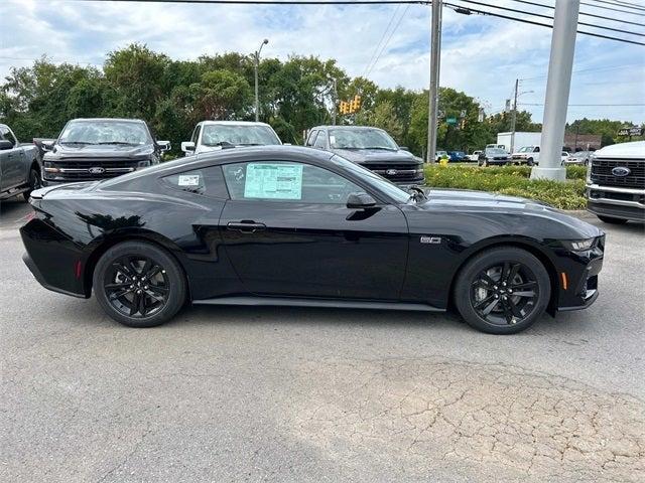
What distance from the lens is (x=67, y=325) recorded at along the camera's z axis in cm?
423

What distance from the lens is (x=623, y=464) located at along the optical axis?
8.26 ft

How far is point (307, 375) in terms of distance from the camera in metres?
3.38

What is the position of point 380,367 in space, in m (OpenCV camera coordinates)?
(0.40, 0.88, 3.49)

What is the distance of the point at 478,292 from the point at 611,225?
621 cm

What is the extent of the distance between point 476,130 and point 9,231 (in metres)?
78.0

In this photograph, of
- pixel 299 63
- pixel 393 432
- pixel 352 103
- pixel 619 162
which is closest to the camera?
pixel 393 432

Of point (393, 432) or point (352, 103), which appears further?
point (352, 103)

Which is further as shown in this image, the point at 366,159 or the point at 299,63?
the point at 299,63

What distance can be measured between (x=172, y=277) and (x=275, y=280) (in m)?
0.84

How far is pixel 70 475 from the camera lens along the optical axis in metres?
2.42

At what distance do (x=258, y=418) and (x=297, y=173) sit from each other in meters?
2.03

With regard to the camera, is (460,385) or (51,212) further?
(51,212)

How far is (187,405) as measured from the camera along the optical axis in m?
3.03

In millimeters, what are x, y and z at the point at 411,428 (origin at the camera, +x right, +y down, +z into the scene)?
(500, 1047, 2812)

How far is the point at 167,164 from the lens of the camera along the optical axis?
4.33 metres

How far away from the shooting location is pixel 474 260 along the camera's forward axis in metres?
3.98

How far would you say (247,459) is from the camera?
100.0 inches

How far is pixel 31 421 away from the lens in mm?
2869

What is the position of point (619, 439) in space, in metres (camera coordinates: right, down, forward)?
(1.61, 1.07, 2.72)

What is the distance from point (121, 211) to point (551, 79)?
11272 mm

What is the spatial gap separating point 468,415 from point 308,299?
164 cm

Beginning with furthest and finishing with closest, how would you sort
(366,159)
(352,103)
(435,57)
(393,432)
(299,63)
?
(299,63) > (352,103) > (435,57) > (366,159) > (393,432)
